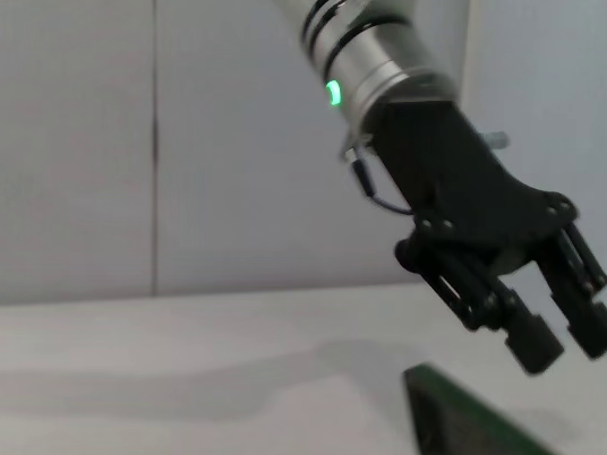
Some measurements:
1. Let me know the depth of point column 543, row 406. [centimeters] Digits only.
55.5
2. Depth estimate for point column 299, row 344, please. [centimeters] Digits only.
65.2
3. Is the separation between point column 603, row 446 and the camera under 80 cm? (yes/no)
yes
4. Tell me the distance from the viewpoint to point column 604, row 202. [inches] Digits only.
26.1
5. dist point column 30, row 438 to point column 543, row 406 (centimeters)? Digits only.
38.6
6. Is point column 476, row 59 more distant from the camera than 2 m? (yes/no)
no
